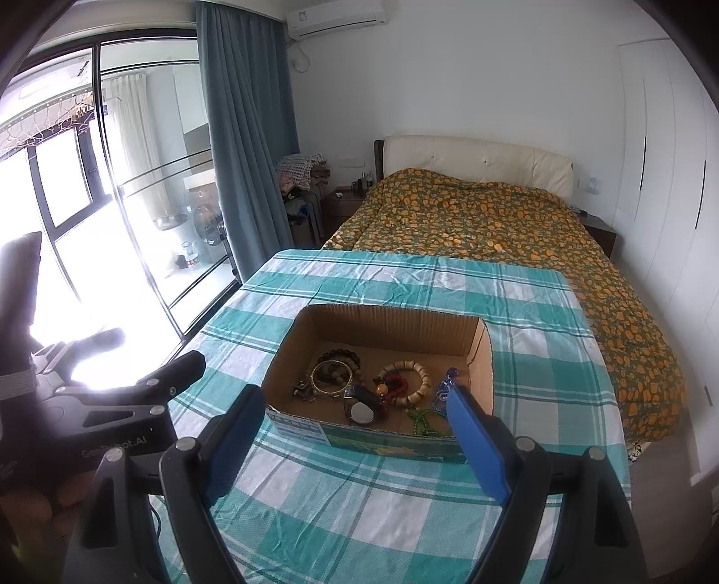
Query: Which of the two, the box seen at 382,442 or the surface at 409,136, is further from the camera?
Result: the surface at 409,136
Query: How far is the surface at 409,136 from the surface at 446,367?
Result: ~86.6 inches
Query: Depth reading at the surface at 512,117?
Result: ~62.6 inches
